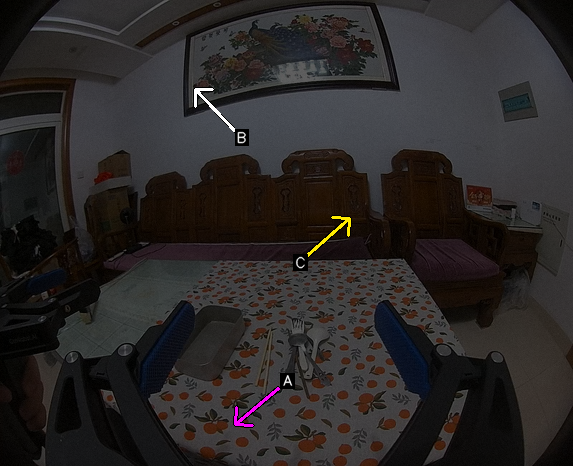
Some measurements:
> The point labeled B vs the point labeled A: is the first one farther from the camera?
Yes.
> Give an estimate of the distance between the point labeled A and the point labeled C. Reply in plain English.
140.6 cm
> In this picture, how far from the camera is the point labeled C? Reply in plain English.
I'd estimate 148.5 cm.
